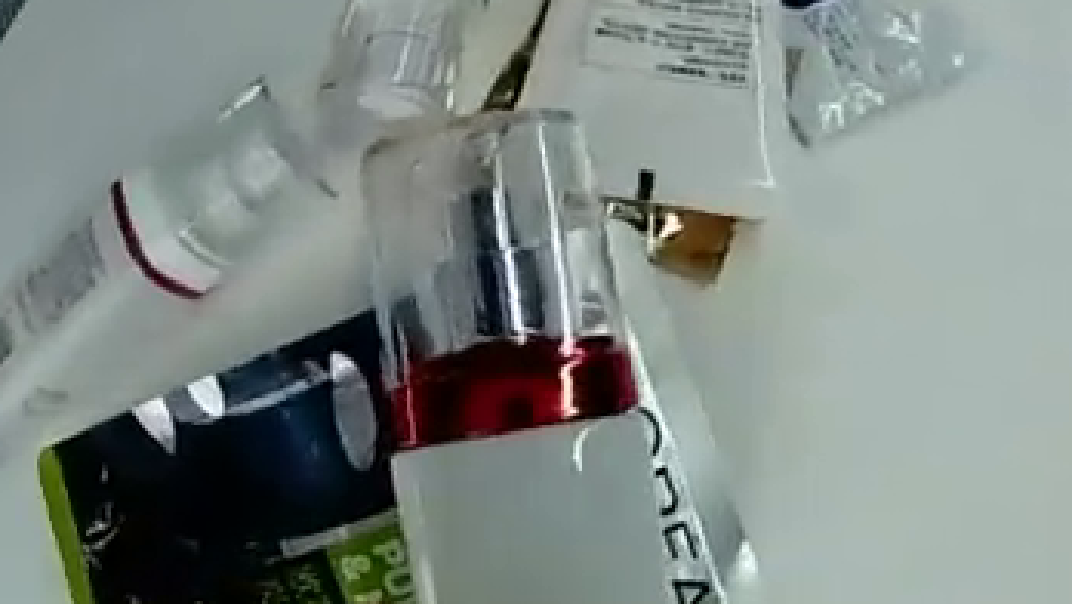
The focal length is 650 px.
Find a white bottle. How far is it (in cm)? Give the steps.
Position in the image: (525, 436)
Edges: (416, 587), (662, 542)
Span in pixels = √((662 - 416)² + (587 - 542)²) = 250 px
True span ≈ 3.6 cm
Distance = focal length · true span / span in pixels = 650 · 3.6 / 250 = 9.4 cm
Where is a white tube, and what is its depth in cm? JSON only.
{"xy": [660, 47], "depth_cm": 12.2}
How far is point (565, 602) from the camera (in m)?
0.09
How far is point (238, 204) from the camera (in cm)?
11.5
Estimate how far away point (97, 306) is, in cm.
10.7
